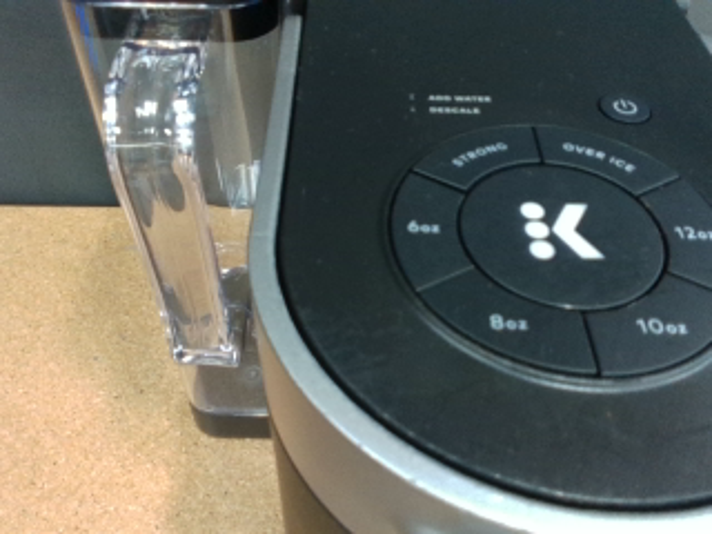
If you stretched a string from point [272, 508] straight to point [241, 127], how long would it be? A rough figure will do.
Answer: 24 cm
Estimate how far point [252, 381] lies from point [430, 381] in the physical scene. A rough figure will do.
Answer: 30 cm
Which is further off, point [41, 34] or point [521, 475]?
Answer: point [41, 34]
Could you estimate how far point [252, 381] is from the camera? A rough figure will do.
Answer: 40 cm
point [272, 508] or point [241, 127] nearer to camera
Answer: point [241, 127]
